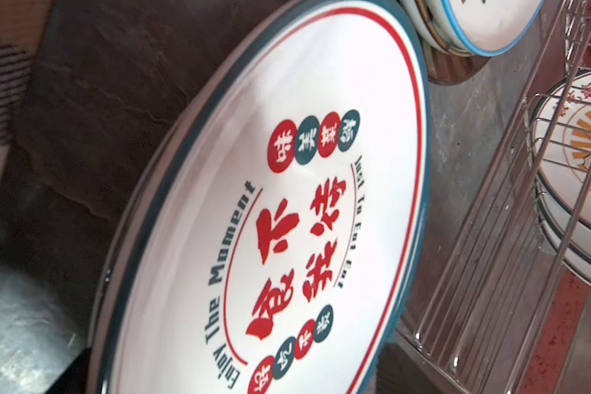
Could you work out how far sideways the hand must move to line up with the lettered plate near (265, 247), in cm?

1.1 cm to the right

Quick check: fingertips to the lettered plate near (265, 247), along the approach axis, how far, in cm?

5.6 cm

